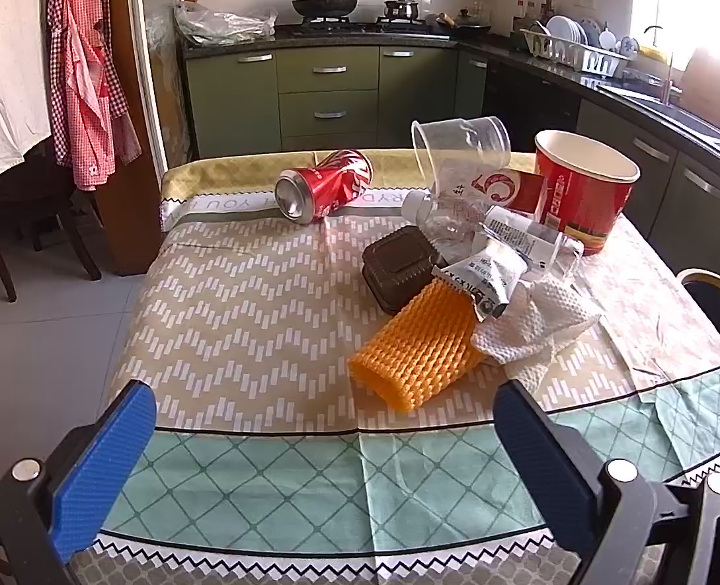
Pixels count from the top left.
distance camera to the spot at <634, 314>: 13.3 inches.
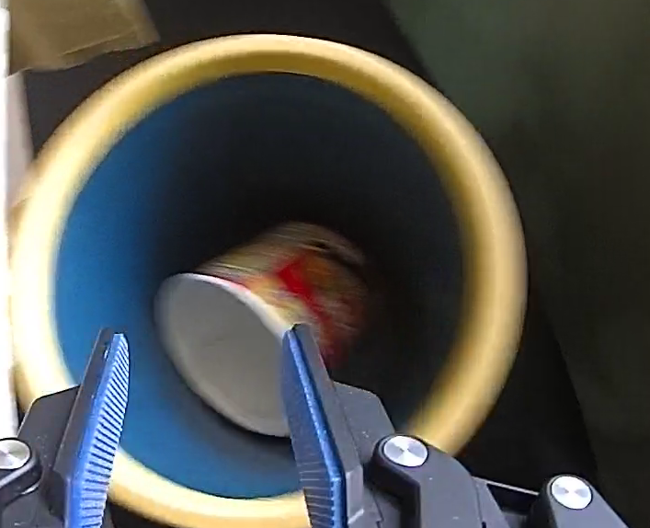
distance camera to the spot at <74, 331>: 10.7 inches.
